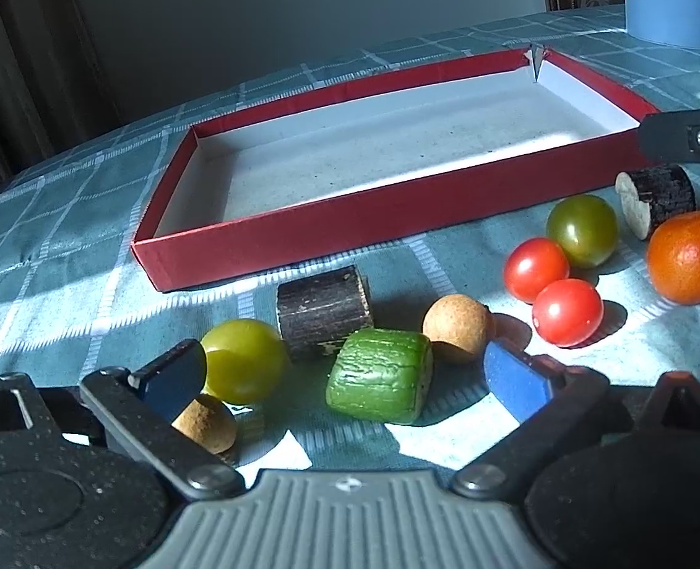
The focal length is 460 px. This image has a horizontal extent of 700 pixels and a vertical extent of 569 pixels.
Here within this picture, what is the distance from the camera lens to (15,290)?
28.6 centimetres

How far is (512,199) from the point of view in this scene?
231mm

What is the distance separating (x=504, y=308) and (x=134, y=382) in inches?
5.78

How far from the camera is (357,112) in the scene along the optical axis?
0.375 meters

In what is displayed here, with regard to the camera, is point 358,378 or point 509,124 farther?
point 509,124

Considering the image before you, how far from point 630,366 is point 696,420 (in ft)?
0.257

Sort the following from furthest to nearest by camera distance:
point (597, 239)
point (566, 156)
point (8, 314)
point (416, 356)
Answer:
point (8, 314)
point (566, 156)
point (597, 239)
point (416, 356)

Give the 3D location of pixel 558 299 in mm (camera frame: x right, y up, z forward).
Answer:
(77, -7, 160)

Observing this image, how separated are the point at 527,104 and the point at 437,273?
215mm

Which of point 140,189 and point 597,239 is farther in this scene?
point 140,189

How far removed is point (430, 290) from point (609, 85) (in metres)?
0.219

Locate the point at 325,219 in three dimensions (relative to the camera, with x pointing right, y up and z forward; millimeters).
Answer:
(-12, 32, 224)

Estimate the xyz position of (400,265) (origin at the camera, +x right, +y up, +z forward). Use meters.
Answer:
(0.025, 0.009, 0.226)

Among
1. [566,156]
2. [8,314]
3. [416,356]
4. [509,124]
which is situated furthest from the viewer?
[509,124]

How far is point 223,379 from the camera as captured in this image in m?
0.160

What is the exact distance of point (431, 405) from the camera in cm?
15.8

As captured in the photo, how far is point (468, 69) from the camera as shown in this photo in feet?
1.200

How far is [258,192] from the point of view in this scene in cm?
31.0

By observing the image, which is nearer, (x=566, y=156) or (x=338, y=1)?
(x=566, y=156)

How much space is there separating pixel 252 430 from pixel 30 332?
0.183m

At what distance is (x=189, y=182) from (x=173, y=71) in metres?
1.009

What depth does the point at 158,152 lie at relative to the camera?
44.6 cm

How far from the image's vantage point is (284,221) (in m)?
0.221
